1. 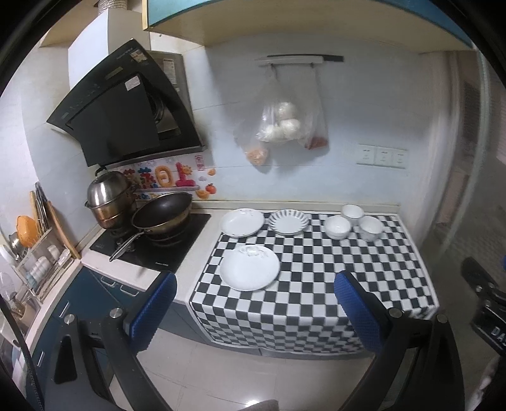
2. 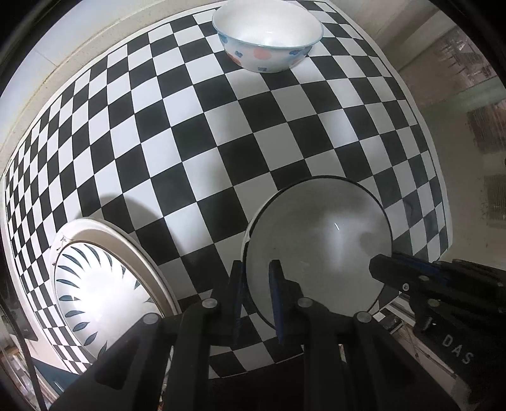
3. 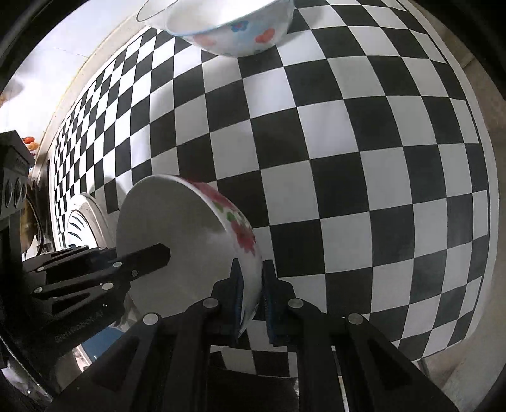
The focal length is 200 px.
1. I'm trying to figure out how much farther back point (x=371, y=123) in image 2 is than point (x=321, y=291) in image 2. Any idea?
44 millimeters
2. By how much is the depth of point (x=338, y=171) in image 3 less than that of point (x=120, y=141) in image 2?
39 millimeters
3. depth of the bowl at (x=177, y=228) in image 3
169 millimeters
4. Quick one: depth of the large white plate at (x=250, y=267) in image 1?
696 millimeters
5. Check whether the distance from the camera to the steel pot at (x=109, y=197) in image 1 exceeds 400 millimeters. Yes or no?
yes
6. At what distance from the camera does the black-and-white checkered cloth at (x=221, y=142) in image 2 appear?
178 millimeters
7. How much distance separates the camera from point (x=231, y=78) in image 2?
178 millimeters
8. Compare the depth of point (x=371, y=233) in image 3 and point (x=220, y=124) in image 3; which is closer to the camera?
point (x=371, y=233) in image 3
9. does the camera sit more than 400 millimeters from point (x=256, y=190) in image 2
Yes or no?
no
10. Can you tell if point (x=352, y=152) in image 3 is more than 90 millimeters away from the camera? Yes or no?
yes
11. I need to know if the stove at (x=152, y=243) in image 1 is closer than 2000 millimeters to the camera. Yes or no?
yes
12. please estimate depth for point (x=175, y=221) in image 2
177 millimeters
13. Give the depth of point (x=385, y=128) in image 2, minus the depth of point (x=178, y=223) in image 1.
-598 millimeters
